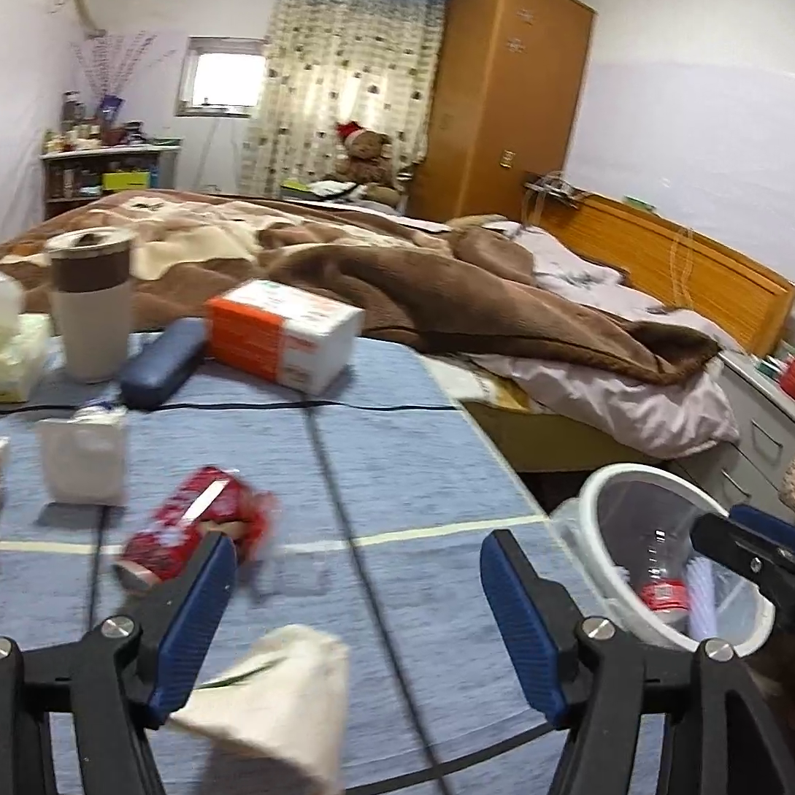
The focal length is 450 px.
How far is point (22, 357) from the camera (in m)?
0.318
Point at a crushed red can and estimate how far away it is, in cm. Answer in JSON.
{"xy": [214, 499], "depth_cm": 22.7}
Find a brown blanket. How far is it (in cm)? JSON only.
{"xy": [457, 292], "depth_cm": 75.4}
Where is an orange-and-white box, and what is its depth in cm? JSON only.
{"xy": [274, 331], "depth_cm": 39.6}
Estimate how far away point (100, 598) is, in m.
0.208
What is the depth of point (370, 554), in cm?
27.6
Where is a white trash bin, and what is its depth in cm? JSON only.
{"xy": [627, 499], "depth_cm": 41.2}
